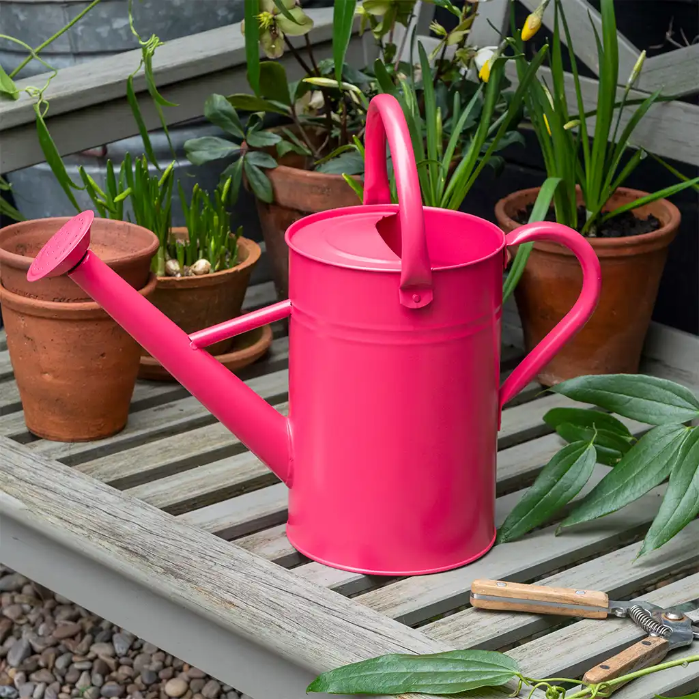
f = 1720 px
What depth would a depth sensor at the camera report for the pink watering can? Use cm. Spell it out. one hundred thirty-two centimetres
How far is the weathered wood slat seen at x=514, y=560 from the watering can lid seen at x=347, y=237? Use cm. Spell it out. thirty-one centimetres
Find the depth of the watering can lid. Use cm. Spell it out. one hundred thirty-five centimetres
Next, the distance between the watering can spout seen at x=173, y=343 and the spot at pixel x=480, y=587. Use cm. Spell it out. thirty-one centimetres
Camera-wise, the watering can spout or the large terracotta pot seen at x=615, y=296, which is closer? the watering can spout
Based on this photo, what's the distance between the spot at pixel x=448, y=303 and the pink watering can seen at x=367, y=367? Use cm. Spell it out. eight centimetres
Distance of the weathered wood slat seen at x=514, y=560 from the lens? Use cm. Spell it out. one hundred forty-three centimetres
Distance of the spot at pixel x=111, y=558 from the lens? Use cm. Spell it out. one hundred forty centimetres
